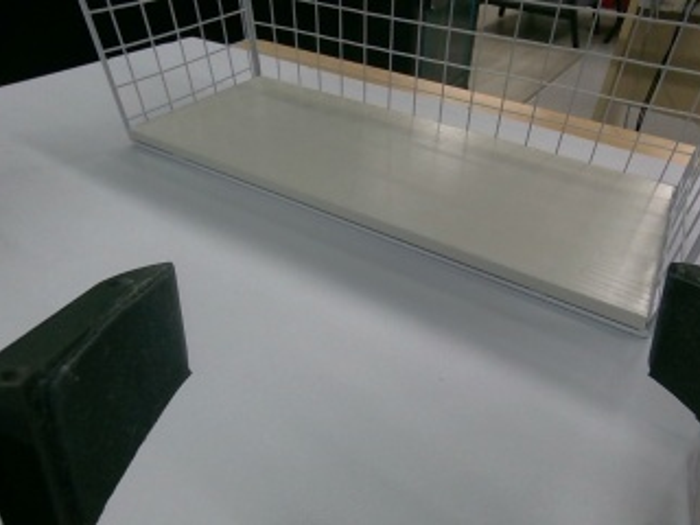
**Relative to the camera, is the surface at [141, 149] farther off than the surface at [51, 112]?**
No.

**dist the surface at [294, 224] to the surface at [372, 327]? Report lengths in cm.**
10.4

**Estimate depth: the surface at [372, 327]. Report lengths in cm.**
24.1

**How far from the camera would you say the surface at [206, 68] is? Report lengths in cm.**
55.4

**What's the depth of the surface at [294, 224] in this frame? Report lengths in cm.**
31.3

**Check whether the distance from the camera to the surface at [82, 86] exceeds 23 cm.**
Yes.

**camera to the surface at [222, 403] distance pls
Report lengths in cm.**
21.1

